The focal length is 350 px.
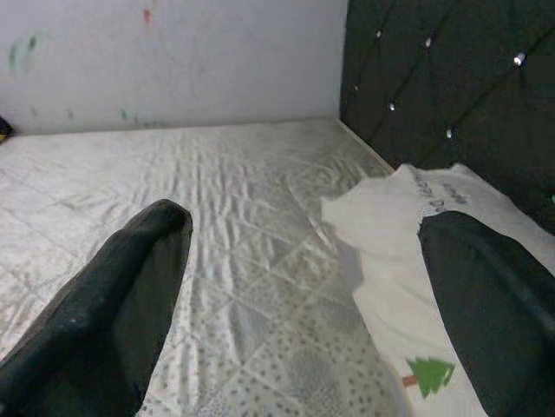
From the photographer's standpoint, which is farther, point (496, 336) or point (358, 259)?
point (358, 259)

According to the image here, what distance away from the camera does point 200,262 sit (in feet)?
2.313

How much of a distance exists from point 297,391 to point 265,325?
0.120 m

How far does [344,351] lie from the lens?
0.537 metres

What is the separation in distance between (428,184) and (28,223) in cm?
87.7

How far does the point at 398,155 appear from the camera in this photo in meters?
1.032

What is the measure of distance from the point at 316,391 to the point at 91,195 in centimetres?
76.0

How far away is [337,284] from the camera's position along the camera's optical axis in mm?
659

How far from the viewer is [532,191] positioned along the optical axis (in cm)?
61.4

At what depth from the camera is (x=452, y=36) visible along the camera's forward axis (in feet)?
2.519

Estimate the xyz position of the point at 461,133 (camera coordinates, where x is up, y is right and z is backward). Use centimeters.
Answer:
(15.4, 40.1, -76.8)

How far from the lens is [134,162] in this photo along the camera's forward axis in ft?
3.669

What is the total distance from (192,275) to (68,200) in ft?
1.547

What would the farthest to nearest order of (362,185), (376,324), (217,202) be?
(217,202), (362,185), (376,324)

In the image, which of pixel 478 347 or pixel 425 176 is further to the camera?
pixel 425 176

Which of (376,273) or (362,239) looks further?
(362,239)

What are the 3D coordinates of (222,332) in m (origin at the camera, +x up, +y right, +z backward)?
(-0.203, -0.088, -0.561)

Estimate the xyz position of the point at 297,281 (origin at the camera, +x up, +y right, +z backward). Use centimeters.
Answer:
(-14.5, 3.6, -66.7)

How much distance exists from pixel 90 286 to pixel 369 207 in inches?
24.49

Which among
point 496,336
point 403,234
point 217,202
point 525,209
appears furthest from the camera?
point 217,202

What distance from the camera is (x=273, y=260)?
0.717 m

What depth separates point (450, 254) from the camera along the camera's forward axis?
0.088 meters

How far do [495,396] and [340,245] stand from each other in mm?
577
